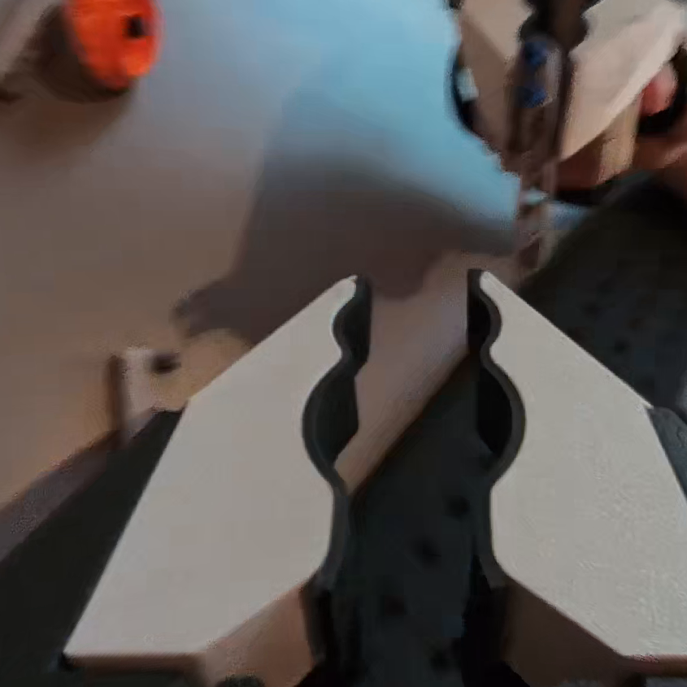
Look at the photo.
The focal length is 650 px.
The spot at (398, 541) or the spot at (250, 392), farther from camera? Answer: The spot at (398, 541)
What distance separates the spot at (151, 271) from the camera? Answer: 22.3 cm
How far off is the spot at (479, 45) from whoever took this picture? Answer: 18.0 cm
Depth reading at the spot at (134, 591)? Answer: 7.4 cm
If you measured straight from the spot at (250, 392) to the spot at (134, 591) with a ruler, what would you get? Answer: 3.5 cm
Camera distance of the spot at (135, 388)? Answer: 20.1 cm
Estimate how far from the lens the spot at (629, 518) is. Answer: 7.4 cm
